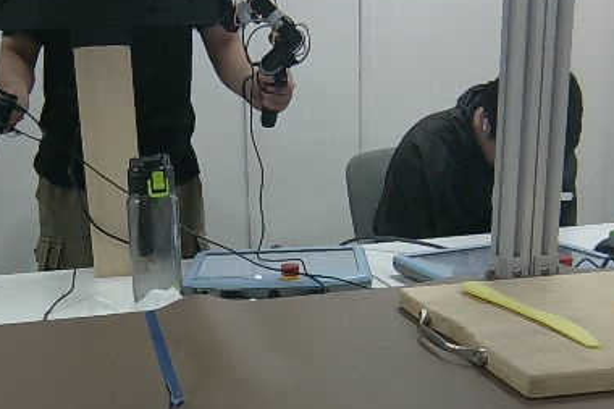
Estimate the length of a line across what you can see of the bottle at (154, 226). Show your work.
Actual span ≈ 6.4 cm
Endpoints: (130, 228), (178, 226)
Span in pixels = √((178 − 130)² + (228 − 226)²) = 48 px
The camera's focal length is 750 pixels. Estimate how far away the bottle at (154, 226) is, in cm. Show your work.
Distance = focal length × actual span ÷ span in pixels = 750 × 6.4 ÷ 48 = 100.0 cm
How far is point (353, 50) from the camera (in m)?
2.653
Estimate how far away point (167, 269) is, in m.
1.008
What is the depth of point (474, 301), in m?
0.666
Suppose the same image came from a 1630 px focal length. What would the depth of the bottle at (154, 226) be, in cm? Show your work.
Distance = focal length × actual span ÷ span in pixels = 1630 × 6.4 ÷ 48 = 217.3 cm
